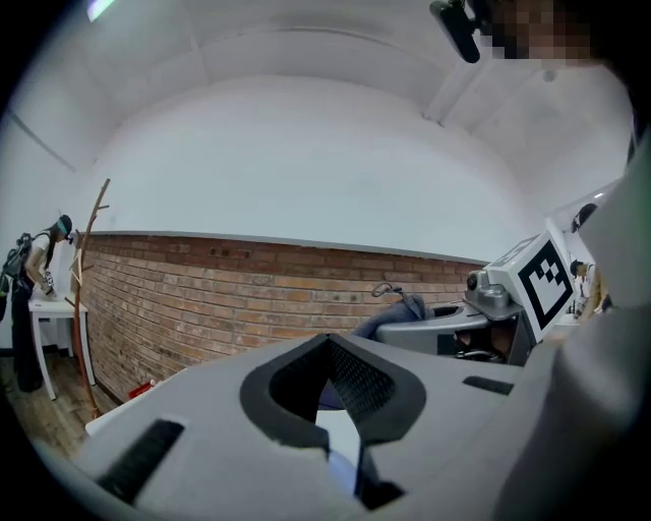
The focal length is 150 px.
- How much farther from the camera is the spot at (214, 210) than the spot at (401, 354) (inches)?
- Along the viewing axis, the spot at (214, 210) lies beyond the spot at (401, 354) by 20.1 inches.
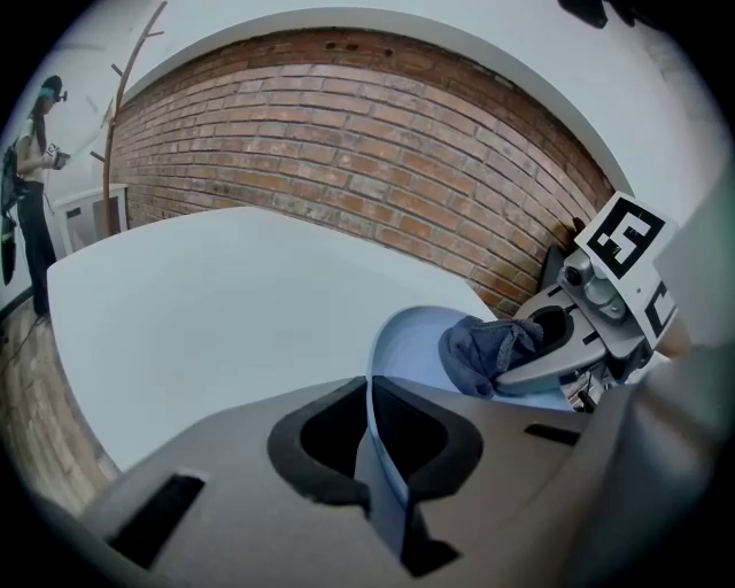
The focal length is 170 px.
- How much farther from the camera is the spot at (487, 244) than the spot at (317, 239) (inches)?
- Along the viewing axis, the spot at (487, 244) lies beyond the spot at (317, 239) by 3.1 inches.
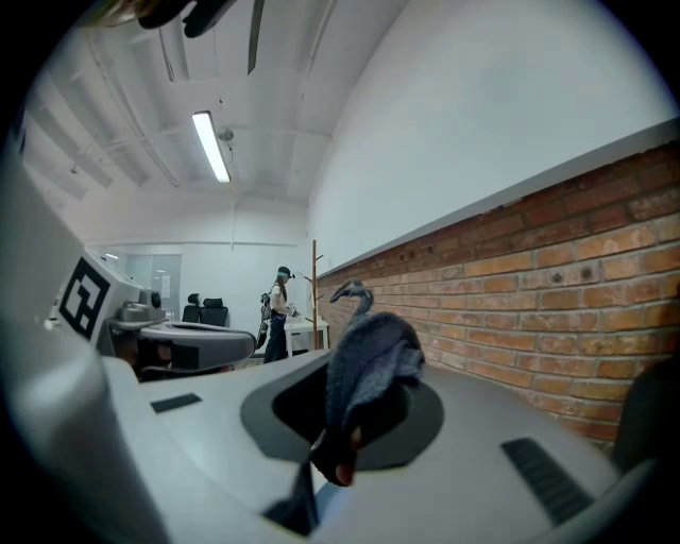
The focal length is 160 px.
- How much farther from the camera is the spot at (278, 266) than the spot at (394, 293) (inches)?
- Along the viewing axis, the spot at (278, 266) lies beyond the spot at (394, 293) by 78.7 inches.
